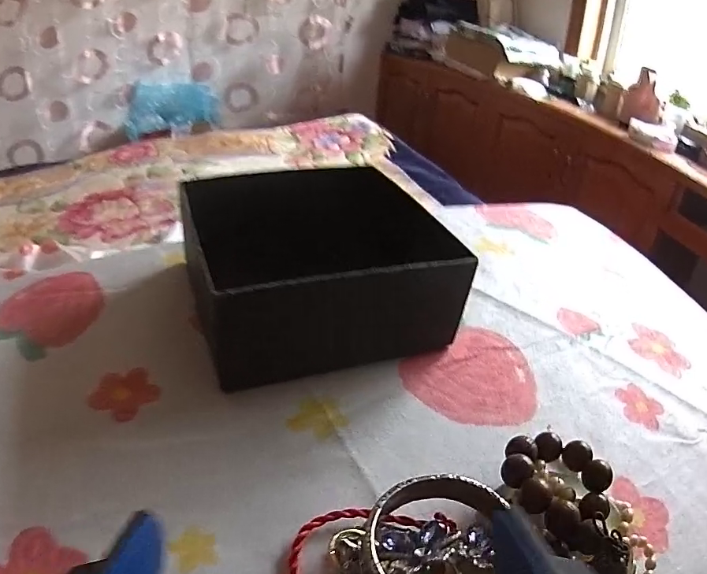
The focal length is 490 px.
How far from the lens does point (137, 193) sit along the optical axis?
3.455 feet

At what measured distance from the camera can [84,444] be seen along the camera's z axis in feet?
0.591

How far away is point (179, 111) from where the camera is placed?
181.1 cm

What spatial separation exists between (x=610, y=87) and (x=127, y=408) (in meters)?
1.850

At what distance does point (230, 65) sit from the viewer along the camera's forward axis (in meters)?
1.883

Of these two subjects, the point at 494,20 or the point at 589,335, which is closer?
the point at 589,335

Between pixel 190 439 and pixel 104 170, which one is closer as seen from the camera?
pixel 190 439

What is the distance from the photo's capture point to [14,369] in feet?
0.691

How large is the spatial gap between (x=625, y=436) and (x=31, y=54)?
2091 mm

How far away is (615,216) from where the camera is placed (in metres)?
1.301

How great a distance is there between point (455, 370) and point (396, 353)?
1.33 inches

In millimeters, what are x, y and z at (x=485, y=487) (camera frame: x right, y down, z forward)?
(49, 72, 162)

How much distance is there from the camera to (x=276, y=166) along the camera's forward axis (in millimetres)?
1222

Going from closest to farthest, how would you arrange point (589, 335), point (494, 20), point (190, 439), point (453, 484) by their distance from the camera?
point (453, 484) < point (190, 439) < point (589, 335) < point (494, 20)

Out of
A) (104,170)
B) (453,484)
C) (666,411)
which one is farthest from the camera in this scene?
(104,170)

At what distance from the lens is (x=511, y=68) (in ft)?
5.257

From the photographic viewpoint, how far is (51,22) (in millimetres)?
1405

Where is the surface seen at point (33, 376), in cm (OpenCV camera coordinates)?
(-16.5, 3.9, 20.8)

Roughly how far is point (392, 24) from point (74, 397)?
7.626 feet

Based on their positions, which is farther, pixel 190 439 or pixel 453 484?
pixel 190 439

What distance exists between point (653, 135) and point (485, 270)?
123.9cm

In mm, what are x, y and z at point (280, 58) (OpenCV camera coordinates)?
(-295, -1014, 1942)

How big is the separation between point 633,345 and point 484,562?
8.64 inches
